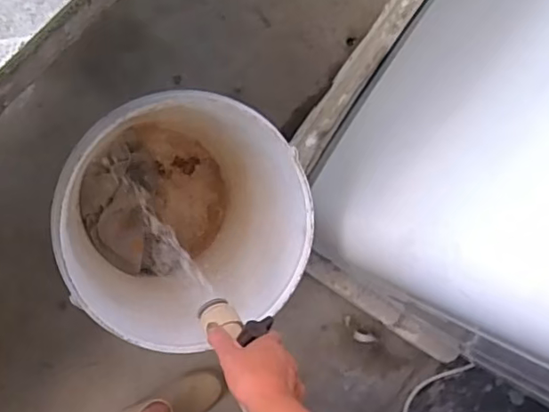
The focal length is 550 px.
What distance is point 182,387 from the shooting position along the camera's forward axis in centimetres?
103.7

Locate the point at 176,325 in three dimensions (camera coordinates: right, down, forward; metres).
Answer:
(-0.137, 0.167, 0.747)

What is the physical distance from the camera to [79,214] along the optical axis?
0.91m

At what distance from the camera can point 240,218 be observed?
0.93 m

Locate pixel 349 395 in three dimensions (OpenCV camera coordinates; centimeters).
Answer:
(14.4, 39.0, 116.2)

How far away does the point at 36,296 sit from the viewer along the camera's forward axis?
95.6 centimetres

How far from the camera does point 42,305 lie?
961 mm

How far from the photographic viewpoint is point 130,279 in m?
0.89

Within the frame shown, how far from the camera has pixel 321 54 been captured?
1061mm

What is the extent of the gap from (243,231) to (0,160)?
0.45 m

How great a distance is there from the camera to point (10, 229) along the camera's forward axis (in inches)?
36.12

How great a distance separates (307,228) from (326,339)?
1.705 ft

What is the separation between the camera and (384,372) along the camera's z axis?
45.78 inches

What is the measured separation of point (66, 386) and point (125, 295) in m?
0.34

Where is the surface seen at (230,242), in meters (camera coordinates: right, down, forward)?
(-0.077, 0.062, 0.930)

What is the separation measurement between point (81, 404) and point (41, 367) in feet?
0.37

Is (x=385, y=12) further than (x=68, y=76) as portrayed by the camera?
Yes

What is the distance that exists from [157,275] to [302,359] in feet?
1.20

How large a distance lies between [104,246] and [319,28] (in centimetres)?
54.9
